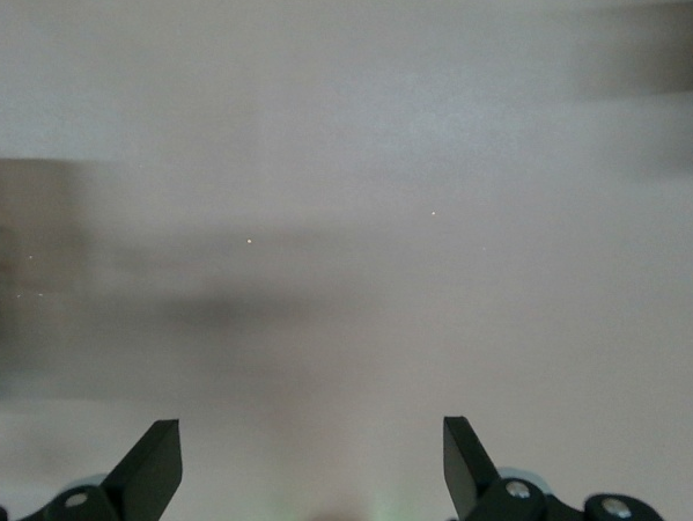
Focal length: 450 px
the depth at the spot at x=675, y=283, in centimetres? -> 58.4 centimetres
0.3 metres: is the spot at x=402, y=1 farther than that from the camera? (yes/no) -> Yes
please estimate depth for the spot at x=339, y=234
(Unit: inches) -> 23.3 inches
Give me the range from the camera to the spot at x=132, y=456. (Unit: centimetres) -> 12.1 centimetres
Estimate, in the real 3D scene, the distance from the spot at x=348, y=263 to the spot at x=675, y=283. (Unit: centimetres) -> 42.7 centimetres
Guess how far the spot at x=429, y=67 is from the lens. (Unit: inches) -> 21.4 inches
